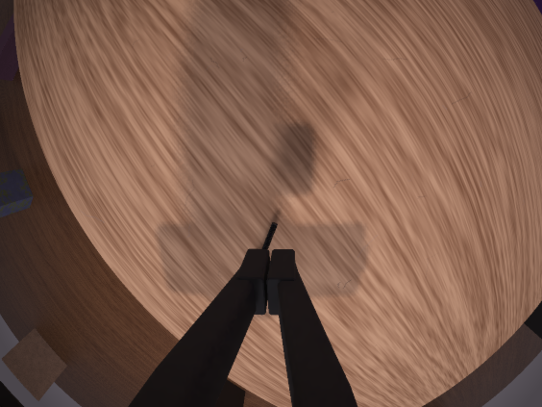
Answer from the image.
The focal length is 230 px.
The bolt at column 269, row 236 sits 14.0 cm from the camera.
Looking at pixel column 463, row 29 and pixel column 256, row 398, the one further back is pixel column 256, row 398.
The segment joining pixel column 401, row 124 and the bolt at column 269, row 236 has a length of 11.0 cm.
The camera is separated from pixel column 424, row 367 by 17.4 cm.
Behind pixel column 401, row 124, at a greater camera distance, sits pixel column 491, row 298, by 2.7 cm.
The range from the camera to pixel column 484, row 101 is 11.4 cm.
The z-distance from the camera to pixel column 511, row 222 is 13.3 cm.
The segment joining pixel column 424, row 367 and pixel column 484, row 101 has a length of 27.6 cm.
